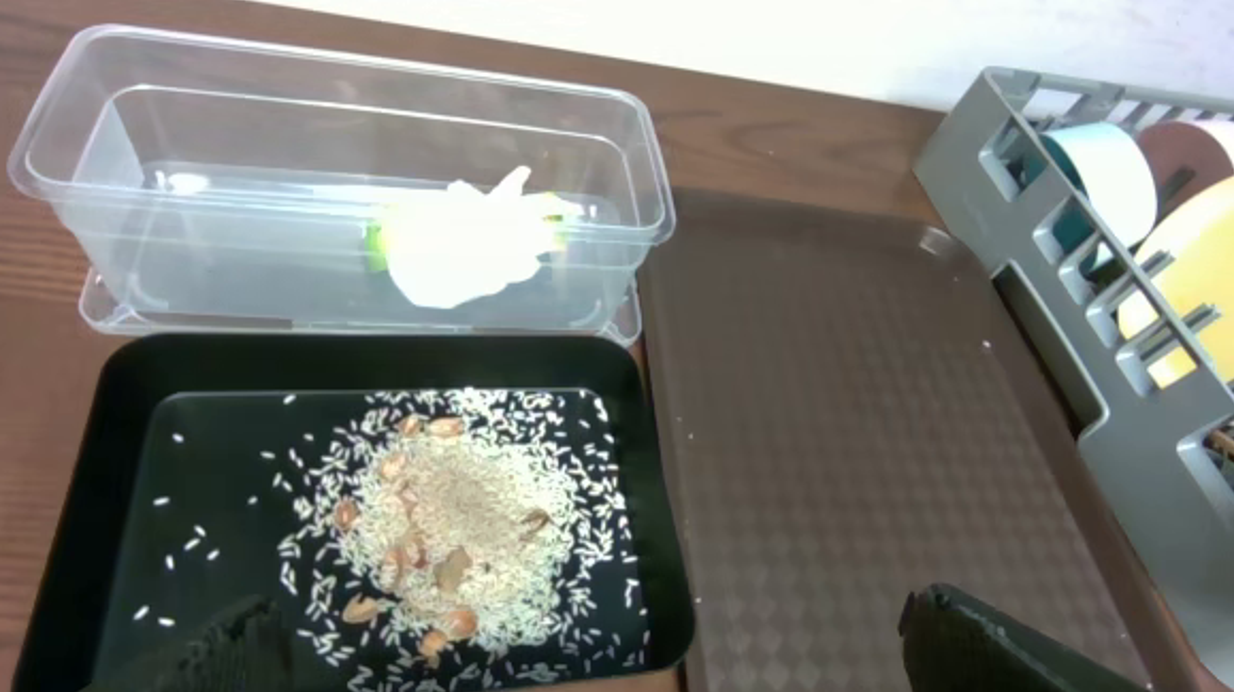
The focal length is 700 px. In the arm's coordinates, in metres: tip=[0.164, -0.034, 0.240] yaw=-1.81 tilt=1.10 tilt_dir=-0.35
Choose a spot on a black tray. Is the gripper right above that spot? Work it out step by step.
Black tray: at (171, 373)
Spot straight below the gripper: below the image
Gap right in the image ~ -0.169 m
Gap up in the image ~ 0.184 m
Image right, in the arm's axes = (cos(yaw), sin(yaw)) = (cos(-1.81), sin(-1.81)) = (-0.237, -0.972)
Image up, in the arm's axes = (-sin(yaw), cos(yaw)) = (0.972, -0.237)
Move = gap right * image right + gap up * image up = -0.169 * (-0.237, -0.972) + 0.184 * (0.972, -0.237) = (0.219, 0.121) m
Target = tip + move = (0.164, -0.034) + (0.219, 0.121) = (0.383, 0.087) m
Length of the move = sqrt(0.219**2 + 0.121**2) = 0.250 m
Lined up (within 0.02 m)? 0.250 >= 0.02, so no
